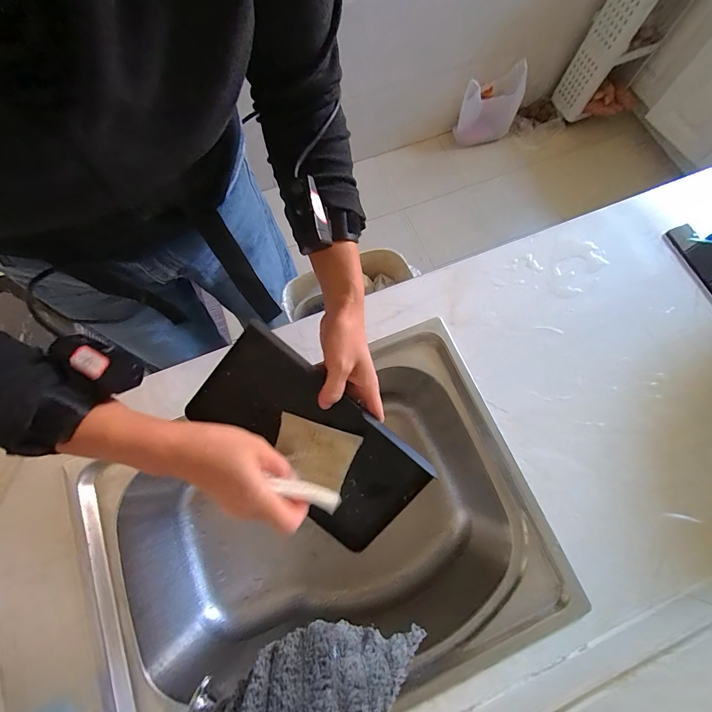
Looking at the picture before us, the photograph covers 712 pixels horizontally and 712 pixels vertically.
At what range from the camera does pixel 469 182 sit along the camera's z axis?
1577 millimetres

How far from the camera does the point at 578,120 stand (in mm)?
1504

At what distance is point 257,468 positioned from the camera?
0.329 meters

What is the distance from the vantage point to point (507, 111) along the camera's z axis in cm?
145.4

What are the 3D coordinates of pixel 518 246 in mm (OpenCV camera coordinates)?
(270, -182, 603)

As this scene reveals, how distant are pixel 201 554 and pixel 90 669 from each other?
20.9cm

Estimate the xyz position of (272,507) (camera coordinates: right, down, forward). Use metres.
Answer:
(-0.073, 0.133, 0.318)

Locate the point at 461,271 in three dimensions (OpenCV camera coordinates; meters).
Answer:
(0.171, -0.136, 0.586)

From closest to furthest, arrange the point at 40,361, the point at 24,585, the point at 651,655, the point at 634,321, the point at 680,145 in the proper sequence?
the point at 40,361 → the point at 651,655 → the point at 24,585 → the point at 634,321 → the point at 680,145

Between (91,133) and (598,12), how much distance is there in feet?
5.932

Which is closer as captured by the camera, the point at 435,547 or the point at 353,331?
the point at 353,331

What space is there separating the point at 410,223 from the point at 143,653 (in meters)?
1.419

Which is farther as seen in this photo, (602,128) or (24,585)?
(602,128)

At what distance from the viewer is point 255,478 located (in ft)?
1.063

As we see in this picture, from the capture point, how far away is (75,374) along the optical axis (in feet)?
1.029

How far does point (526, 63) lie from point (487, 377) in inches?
56.56

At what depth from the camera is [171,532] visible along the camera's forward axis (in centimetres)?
60.9

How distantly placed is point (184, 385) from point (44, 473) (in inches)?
8.13

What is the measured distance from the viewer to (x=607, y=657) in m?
0.415

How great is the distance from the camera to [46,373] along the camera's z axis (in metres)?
0.305

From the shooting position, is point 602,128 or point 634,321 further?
point 602,128

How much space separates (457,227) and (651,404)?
1.231 metres

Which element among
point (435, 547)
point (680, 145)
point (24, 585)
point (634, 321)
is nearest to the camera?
point (24, 585)
